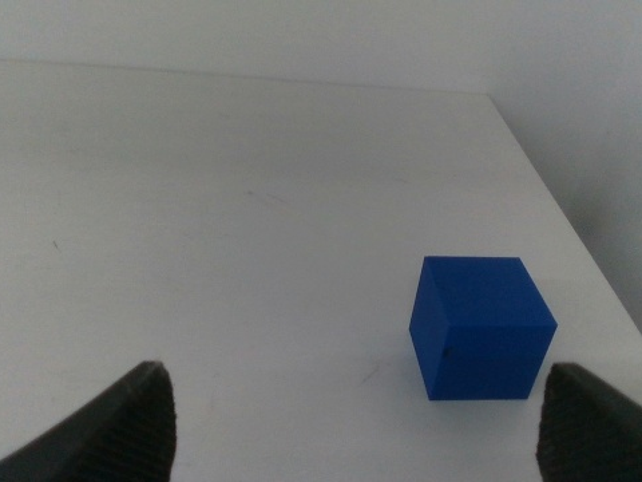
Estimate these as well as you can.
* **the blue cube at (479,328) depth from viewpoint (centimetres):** 27.0
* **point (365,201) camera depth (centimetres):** 44.7
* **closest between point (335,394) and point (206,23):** point (335,394)
